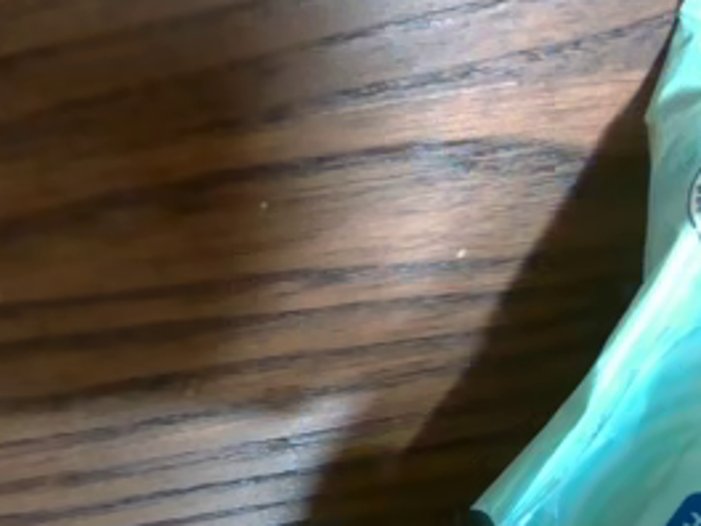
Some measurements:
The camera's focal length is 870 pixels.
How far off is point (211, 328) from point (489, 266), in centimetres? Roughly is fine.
4
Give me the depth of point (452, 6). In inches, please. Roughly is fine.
4
